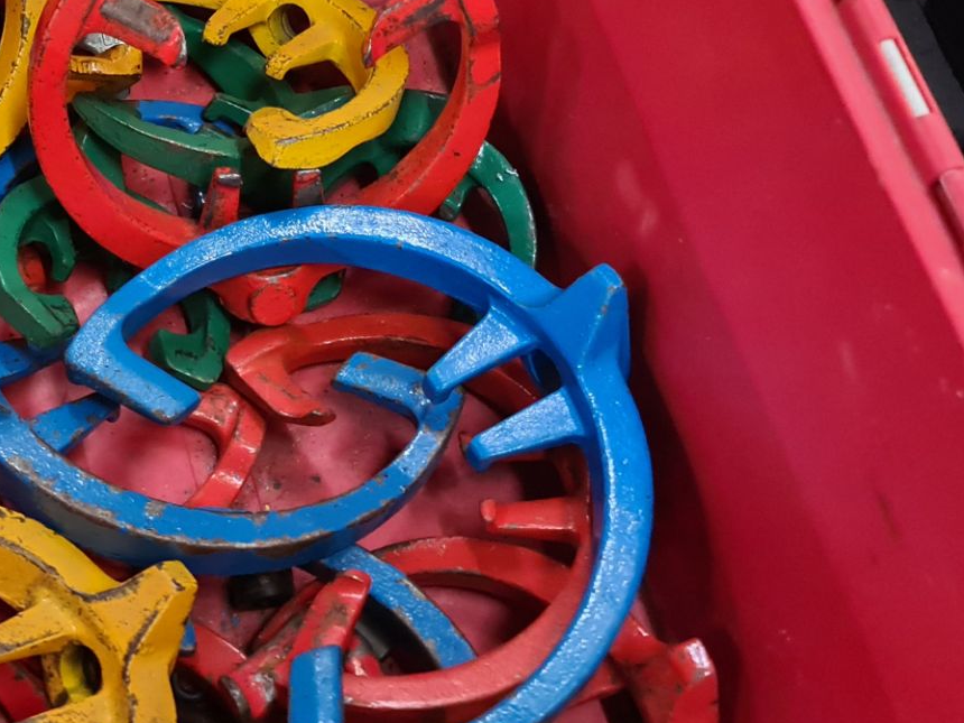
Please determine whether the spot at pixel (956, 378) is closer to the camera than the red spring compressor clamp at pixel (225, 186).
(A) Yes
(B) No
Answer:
A
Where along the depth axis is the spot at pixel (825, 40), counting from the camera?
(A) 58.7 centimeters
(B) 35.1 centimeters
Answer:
A
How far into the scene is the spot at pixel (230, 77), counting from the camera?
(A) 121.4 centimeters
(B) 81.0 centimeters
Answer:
B
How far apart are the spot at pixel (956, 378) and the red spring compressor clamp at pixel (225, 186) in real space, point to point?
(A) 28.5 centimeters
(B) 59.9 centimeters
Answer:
A
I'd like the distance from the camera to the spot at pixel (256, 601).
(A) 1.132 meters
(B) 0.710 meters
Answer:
B
